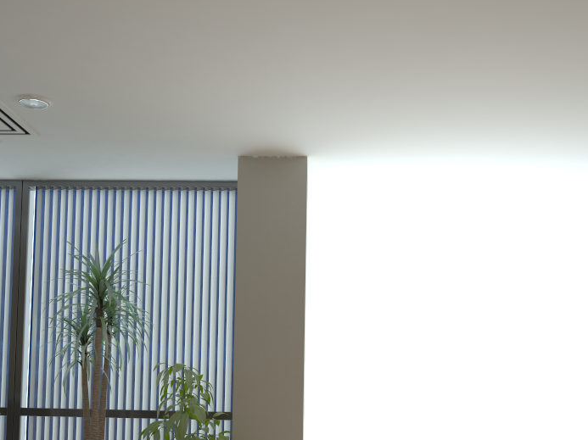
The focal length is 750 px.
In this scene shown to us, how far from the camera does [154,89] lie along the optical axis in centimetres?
517

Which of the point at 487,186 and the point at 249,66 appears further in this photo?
the point at 487,186

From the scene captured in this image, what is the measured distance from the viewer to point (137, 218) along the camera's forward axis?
24.9ft

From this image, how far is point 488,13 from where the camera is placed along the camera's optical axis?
409 centimetres

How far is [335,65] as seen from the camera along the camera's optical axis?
4759 millimetres

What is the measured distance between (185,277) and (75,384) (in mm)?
1524

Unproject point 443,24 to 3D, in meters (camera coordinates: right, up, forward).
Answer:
(0.80, 1.03, 4.22)

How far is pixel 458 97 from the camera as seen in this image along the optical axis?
17.2ft

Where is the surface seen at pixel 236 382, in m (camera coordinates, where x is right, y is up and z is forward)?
(-0.49, -1.38, 6.24)

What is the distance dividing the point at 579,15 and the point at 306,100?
1871 millimetres

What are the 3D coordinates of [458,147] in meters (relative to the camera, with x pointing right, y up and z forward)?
(1.35, 0.58, 6.34)

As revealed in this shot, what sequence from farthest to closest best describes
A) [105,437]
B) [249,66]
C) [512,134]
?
1. [105,437]
2. [512,134]
3. [249,66]

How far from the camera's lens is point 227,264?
744 centimetres

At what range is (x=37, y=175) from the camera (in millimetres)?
7374

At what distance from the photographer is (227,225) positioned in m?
7.54

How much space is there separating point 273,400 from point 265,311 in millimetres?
763

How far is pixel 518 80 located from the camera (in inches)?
195

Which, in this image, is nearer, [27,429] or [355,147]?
[355,147]

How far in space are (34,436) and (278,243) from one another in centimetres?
319

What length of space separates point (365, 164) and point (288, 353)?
1.84 m

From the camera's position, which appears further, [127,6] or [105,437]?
[105,437]

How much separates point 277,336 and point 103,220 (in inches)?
92.6

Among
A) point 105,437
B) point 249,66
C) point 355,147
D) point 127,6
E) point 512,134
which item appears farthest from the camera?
point 105,437
